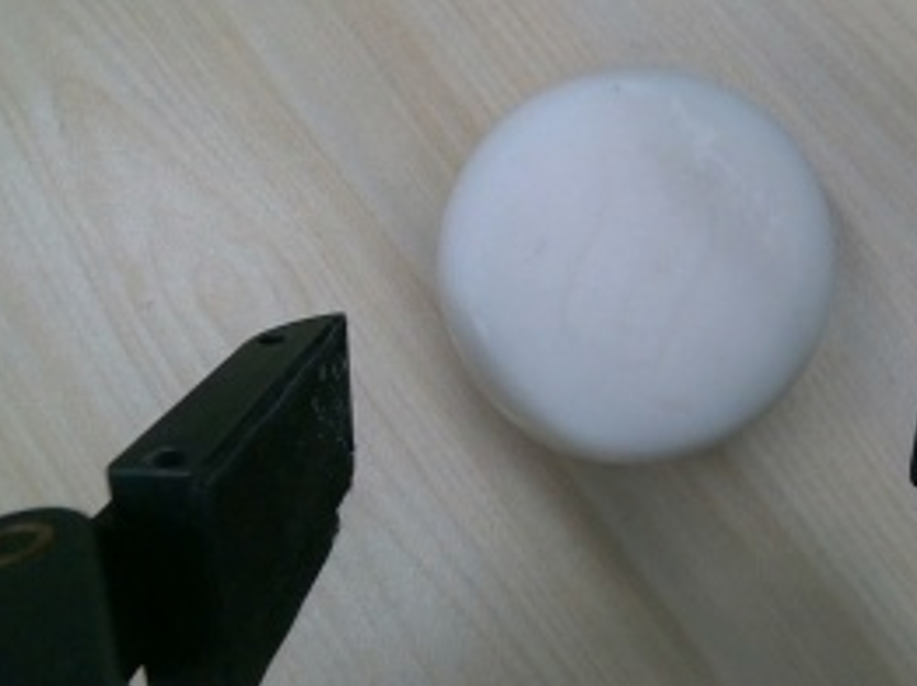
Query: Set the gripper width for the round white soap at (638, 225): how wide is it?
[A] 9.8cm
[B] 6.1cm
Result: [B]
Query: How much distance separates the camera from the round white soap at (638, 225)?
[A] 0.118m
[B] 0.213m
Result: [A]
